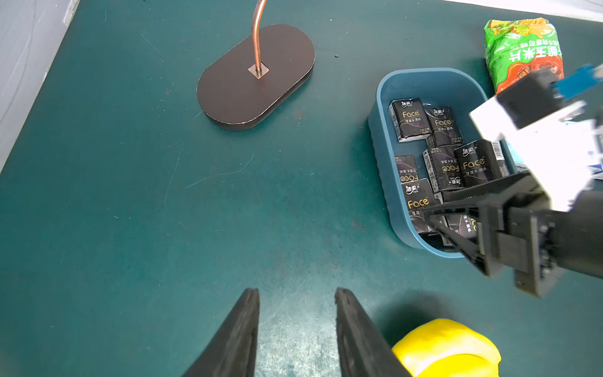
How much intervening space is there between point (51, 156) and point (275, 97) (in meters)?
0.330

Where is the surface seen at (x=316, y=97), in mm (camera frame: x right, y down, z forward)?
(31, -134, 353)

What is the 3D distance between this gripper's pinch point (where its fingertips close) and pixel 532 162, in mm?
175

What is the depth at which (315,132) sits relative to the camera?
33.5 centimetres

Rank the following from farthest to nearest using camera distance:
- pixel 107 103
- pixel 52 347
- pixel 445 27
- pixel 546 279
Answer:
pixel 445 27 > pixel 107 103 > pixel 52 347 > pixel 546 279

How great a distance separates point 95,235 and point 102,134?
5.48 inches

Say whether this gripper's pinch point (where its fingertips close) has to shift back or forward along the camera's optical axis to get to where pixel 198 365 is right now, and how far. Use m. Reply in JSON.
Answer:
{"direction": "back", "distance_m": 0.038}

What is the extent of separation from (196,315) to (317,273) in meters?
0.156

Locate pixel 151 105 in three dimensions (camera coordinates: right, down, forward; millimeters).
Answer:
(-231, -115, 330)

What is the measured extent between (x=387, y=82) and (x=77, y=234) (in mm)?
460

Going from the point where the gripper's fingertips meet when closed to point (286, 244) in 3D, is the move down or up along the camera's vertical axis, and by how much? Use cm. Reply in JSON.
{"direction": "down", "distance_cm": 2.7}

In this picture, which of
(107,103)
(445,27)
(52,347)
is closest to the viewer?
(52,347)

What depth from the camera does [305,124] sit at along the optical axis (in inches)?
13.31

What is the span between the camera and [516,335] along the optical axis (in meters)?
0.273

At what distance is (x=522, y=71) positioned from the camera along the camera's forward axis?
344mm

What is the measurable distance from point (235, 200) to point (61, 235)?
0.223m

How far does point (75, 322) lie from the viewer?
0.813 feet

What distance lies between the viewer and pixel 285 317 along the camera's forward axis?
0.262 metres

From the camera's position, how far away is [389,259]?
0.949 ft

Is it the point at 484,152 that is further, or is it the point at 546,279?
the point at 484,152

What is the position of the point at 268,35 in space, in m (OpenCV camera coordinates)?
(-0.053, -0.240, 0.365)

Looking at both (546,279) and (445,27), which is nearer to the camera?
(546,279)

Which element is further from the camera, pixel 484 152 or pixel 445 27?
pixel 445 27

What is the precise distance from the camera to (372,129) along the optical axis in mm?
322

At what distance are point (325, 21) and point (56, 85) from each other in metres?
0.462

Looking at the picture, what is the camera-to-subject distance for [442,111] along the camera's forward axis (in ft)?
1.071

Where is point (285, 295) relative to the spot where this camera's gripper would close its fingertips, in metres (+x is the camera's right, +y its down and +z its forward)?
(-0.017, 0.084, 0.174)
